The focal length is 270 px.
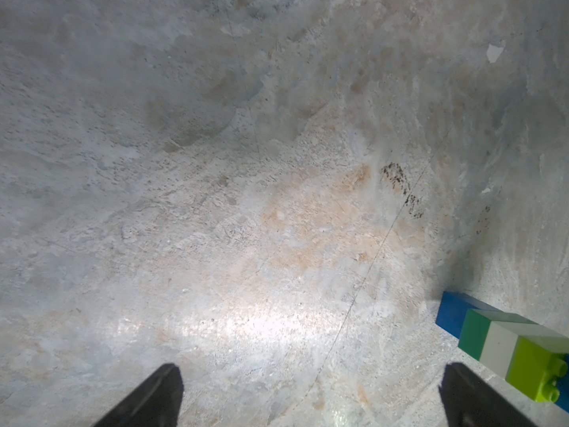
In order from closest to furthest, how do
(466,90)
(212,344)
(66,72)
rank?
(66,72), (212,344), (466,90)

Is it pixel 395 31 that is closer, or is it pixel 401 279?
pixel 395 31

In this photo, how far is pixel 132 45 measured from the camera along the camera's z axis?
160 mm

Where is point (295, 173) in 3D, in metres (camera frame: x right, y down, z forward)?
(0.009, -0.026, 0.192)

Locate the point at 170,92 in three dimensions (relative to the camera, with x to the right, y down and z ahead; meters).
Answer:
(-0.066, -0.066, 0.167)

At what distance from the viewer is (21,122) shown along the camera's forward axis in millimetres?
154

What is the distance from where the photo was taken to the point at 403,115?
20.6 centimetres

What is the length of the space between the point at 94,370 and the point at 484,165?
13.29 inches

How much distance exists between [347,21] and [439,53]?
0.08m

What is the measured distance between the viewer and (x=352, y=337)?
0.727 feet

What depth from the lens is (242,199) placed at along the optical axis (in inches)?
7.29

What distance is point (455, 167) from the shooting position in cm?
22.5

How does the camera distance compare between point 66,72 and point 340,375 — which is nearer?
point 66,72

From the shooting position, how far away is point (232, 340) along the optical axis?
0.645 ft

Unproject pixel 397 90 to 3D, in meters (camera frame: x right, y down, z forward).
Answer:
(0.088, -0.089, 0.202)

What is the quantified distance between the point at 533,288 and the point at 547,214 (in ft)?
0.26

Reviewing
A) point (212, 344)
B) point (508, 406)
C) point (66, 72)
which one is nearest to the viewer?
point (508, 406)

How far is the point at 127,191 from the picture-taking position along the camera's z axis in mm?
169

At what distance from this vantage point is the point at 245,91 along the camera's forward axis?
0.580 ft

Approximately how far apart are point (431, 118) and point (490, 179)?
0.09 metres

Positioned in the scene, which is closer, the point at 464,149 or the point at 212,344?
the point at 212,344

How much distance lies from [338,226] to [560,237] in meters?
0.29

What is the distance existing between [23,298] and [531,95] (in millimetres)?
419
